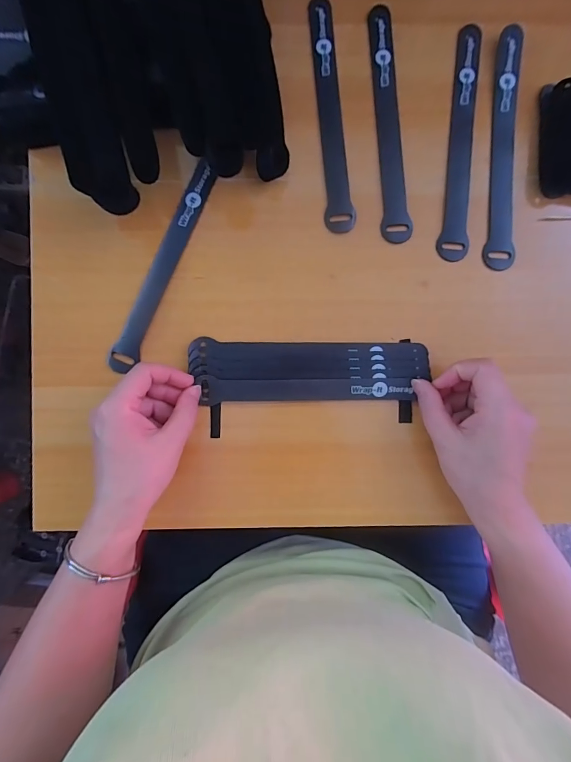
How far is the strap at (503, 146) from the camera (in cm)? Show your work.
Edges: (508, 26), (499, 270)
Actual span ≈ 21.4 cm
Span in the image = sqrt((508 - 499)^2 + (270 - 26)^2) = 244 px
Focal length ≈ 380 px
Depth = focal length * actual span / span in the image = 380 * 21.4 / 244 = 33.3 cm
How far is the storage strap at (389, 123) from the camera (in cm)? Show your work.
Edges: (382, 4), (397, 243)
Actual span ≈ 20.9 cm
Span in the image = sqrt((397 - 382)^2 + (243 - 4)^2) = 239 px
Depth = focal length * actual span / span in the image = 380 * 20.9 / 239 = 33.2 cm
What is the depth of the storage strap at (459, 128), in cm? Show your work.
Edges: (466, 25), (451, 262)
Actual span ≈ 20.7 cm
Span in the image = sqrt((466 - 451)^2 + (262 - 25)^2) = 237 px
Depth = focal length * actual span / span in the image = 380 * 20.7 / 237 = 33.2 cm
